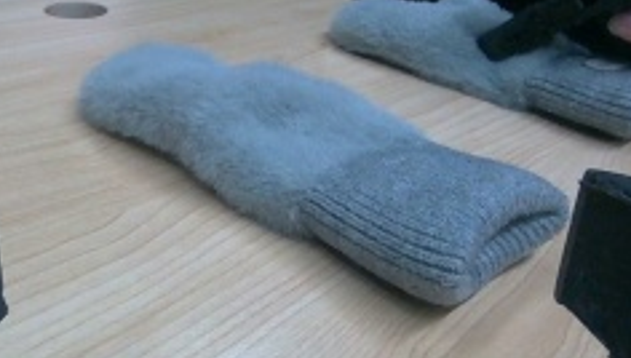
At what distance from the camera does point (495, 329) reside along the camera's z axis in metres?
0.198

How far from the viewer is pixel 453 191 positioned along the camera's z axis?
205 mm

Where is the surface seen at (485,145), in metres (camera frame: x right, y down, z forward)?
(0.087, -0.018, 0.322)

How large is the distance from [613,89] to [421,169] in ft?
0.596

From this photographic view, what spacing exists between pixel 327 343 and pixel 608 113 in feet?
0.787

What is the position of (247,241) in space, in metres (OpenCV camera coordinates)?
(-0.026, 0.024, 0.217)

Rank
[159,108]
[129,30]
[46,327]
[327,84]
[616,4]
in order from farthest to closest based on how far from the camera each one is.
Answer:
[129,30] → [616,4] → [327,84] → [159,108] → [46,327]

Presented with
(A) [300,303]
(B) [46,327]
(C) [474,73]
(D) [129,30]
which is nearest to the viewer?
(B) [46,327]

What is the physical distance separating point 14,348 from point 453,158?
0.163 metres

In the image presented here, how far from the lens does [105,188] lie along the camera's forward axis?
23.2 cm

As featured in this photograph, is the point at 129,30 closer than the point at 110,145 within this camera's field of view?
No

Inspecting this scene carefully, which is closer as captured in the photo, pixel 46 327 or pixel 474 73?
pixel 46 327

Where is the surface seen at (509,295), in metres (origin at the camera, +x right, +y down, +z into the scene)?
(0.066, 0.040, 0.215)

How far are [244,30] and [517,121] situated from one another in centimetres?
20.8

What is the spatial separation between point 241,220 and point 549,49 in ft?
0.796

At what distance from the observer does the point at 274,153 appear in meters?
0.233

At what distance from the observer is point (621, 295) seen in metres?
0.089

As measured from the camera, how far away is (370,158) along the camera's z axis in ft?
0.758

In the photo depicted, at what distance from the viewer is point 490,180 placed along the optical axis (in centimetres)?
21.1

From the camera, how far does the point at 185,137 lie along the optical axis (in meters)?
0.242

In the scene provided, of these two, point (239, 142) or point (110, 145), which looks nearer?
point (239, 142)

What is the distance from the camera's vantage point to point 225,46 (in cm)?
40.5

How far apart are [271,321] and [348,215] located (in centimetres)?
4.6
